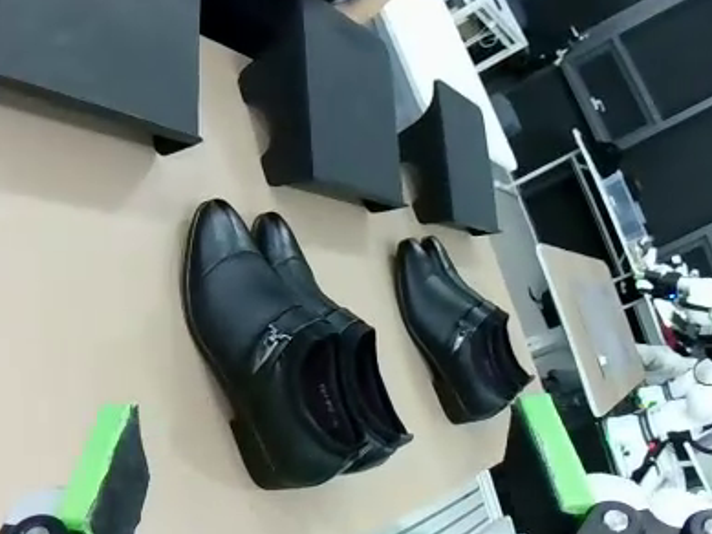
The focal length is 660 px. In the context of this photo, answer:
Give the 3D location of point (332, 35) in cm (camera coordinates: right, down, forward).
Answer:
(-2.9, -29.0, 79.7)

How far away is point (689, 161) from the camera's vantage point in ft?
15.387

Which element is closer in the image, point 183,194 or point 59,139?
point 59,139

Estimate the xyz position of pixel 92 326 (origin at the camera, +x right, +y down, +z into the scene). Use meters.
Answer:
(-0.200, 0.047, 0.476)

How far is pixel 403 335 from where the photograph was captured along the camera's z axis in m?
0.880

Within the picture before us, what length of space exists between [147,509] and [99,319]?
0.150m

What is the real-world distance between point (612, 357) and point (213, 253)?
222.7cm

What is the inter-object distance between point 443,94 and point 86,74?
726mm

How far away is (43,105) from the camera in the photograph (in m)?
0.496

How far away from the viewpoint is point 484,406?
2.838ft

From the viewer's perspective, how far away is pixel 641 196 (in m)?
4.938

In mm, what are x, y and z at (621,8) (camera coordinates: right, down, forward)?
(2284, -2171, 5041)

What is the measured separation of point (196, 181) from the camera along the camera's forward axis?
647 mm

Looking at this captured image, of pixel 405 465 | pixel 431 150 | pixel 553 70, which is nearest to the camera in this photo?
pixel 405 465

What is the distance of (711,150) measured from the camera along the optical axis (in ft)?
15.027

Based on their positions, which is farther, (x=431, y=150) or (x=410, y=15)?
(x=410, y=15)

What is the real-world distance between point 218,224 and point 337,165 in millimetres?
218

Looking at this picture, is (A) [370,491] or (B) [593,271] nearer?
(A) [370,491]

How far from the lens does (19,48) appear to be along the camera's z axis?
416mm

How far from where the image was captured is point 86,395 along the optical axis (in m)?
0.448

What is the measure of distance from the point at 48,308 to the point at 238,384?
169 millimetres

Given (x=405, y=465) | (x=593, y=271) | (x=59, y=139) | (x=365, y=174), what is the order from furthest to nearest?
(x=593, y=271) → (x=365, y=174) → (x=405, y=465) → (x=59, y=139)

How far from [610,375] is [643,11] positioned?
3913 millimetres
